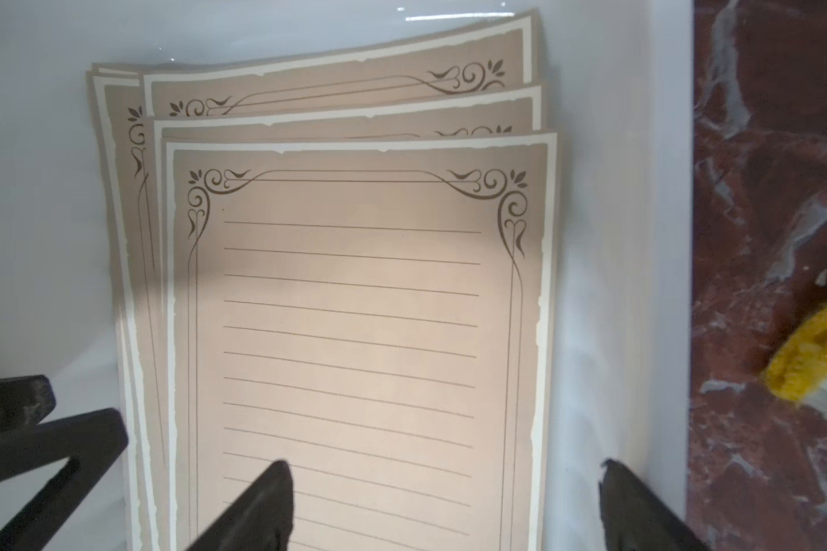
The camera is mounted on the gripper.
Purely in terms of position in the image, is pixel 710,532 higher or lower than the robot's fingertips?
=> Lower.
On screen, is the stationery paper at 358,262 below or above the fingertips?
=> Above.
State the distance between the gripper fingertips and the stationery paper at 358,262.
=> About 0.099 m.
